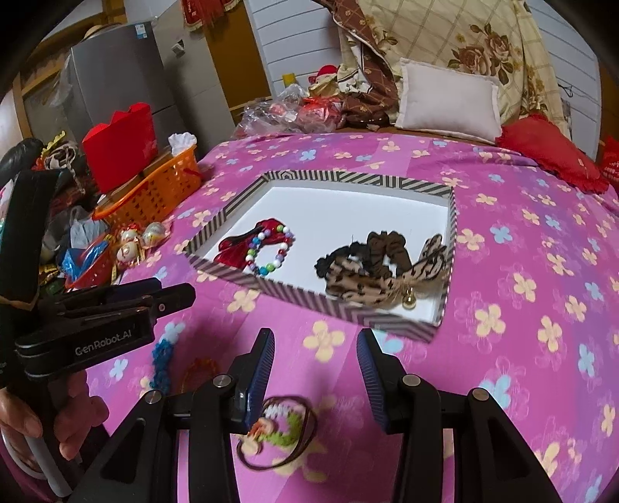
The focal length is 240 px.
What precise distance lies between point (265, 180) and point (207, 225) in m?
0.152

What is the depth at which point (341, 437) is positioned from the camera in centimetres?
15.3

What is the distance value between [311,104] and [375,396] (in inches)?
40.29

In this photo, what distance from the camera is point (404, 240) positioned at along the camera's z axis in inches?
9.31

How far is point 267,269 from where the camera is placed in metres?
0.284

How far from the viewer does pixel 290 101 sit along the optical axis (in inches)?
31.95

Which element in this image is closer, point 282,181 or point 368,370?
point 368,370

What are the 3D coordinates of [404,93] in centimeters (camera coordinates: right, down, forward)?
(36.2, -70.4, 67.5)

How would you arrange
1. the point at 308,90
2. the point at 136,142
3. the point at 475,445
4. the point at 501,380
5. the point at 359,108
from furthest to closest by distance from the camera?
1. the point at 308,90
2. the point at 359,108
3. the point at 136,142
4. the point at 501,380
5. the point at 475,445

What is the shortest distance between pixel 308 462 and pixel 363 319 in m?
0.131

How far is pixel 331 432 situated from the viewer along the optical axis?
0.516ft

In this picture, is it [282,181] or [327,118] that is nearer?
[282,181]

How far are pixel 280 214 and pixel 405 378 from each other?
0.336 m

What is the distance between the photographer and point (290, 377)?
19.7cm

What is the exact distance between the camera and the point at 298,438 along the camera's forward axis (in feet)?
0.514

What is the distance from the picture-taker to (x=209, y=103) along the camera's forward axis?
117.7 cm

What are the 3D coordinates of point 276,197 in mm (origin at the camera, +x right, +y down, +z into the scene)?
(-63, -141, 413)
